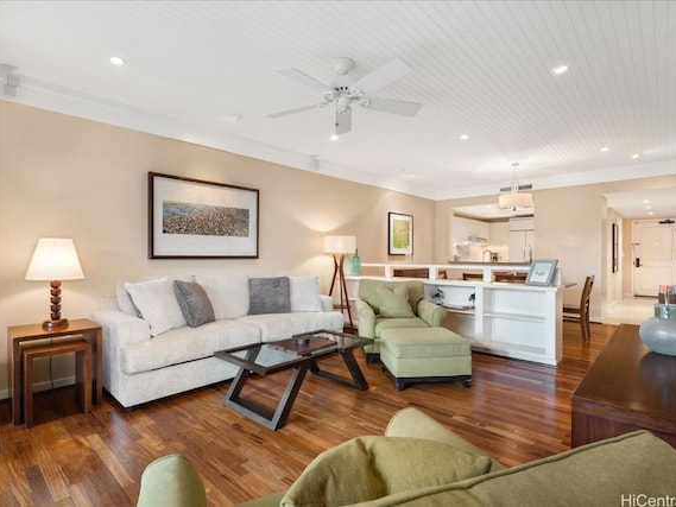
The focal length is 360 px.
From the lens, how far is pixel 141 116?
3.66 meters

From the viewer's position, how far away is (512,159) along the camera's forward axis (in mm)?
5422

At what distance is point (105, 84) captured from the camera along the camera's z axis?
3.09m

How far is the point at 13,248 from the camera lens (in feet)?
9.77

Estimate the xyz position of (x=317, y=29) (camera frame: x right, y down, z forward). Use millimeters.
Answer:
(-130, -1441, 2326)

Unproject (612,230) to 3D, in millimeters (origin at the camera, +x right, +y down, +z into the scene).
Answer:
(6462, -532, 8529)

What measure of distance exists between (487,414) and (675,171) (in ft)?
17.9

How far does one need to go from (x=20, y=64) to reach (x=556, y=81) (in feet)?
13.9

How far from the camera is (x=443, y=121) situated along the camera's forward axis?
3.92 meters

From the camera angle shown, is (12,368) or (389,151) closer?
(12,368)

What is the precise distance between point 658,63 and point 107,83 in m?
4.37

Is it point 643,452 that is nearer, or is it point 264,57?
point 643,452

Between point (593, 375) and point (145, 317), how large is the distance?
3.21 meters

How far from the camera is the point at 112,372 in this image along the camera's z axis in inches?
115

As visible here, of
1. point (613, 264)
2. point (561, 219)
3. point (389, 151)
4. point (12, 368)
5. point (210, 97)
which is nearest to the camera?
point (12, 368)

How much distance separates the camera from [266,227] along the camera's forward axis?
486cm

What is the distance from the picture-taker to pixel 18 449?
7.31ft

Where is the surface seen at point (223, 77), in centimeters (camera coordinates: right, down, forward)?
(-93, -144, 297)

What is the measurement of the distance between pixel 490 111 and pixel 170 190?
11.2 feet

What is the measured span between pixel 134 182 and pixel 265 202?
1.60 meters

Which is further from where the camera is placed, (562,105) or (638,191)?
(638,191)

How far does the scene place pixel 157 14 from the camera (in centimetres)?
218

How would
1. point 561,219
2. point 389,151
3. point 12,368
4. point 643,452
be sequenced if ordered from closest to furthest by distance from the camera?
point 643,452 → point 12,368 → point 389,151 → point 561,219
